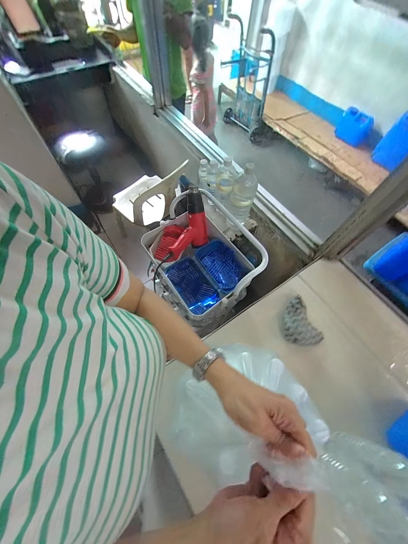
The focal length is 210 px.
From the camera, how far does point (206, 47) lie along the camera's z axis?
5.013 ft

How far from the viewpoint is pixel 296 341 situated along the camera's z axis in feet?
1.945

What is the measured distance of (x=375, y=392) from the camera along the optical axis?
561 mm

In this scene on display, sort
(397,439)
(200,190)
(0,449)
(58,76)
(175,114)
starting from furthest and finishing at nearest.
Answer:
(58,76)
(175,114)
(200,190)
(397,439)
(0,449)

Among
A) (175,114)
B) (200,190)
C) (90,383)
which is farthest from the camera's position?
(175,114)

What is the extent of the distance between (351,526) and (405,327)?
0.561m

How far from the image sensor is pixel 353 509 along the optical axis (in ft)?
1.415

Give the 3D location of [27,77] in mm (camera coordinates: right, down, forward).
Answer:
(-1263, -1390, 1471)

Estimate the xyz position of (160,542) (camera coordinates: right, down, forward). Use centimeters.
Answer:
(-4.6, 28.5, 21.7)

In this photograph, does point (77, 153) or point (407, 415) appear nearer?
point (407, 415)

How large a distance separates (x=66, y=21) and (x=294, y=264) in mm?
2276

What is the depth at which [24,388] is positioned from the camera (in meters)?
0.144

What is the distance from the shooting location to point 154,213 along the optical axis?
1539 mm

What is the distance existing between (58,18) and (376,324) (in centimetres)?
266.5

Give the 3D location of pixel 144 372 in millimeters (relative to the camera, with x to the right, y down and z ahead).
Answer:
(-70, 119, 243)

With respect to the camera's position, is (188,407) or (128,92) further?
(128,92)

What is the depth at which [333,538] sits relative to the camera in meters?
0.538

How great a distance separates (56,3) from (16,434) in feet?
8.017

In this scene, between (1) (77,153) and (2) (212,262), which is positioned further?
(1) (77,153)

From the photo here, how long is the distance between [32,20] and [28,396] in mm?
2559

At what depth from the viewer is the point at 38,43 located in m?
1.457

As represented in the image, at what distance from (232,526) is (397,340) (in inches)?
27.92

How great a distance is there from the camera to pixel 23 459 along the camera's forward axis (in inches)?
5.36
